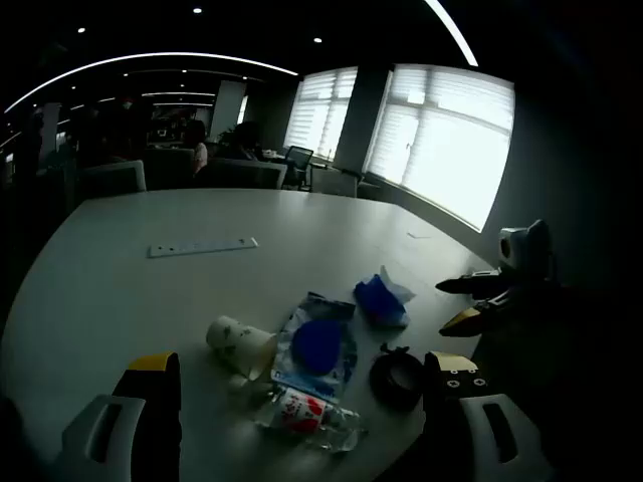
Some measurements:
Where in the image can you see the small plastic bottle? It may not be in the frame, in which case answer "unknown".
Answer: 307,414
More than 15 in between the camera and the long white strip at 202,246? (yes/no)
It may not be in the frame, in which case answer "unknown".
Answer: yes
Find a blue tissue pack and give the pixel. It may not be in the frame, in which case answer "unknown".
Answer: 382,299
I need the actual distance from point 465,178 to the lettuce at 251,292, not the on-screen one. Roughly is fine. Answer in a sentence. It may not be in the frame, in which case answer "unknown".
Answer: unknown
